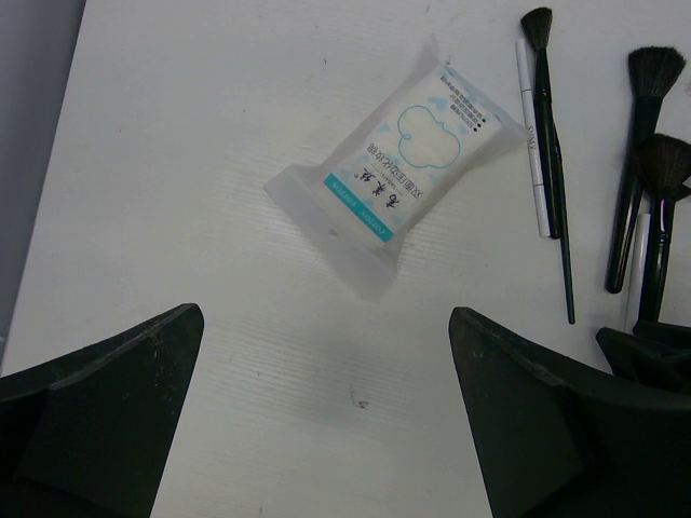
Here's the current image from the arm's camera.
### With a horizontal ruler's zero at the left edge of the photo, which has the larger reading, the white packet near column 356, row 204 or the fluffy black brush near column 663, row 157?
the fluffy black brush

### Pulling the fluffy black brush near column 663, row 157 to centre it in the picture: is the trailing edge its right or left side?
right

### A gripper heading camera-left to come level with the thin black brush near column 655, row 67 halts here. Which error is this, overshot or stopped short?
overshot

